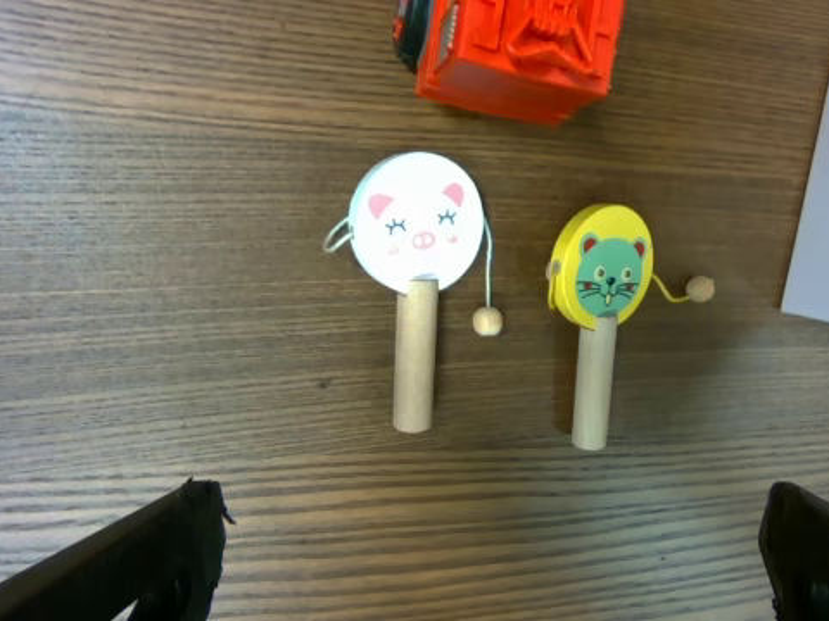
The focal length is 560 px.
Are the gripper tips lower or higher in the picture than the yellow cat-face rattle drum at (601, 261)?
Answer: lower
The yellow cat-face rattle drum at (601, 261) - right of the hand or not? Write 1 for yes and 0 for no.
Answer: 1
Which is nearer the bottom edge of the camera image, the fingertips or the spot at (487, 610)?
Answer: the spot at (487, 610)
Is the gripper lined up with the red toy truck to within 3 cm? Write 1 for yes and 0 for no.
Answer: 0
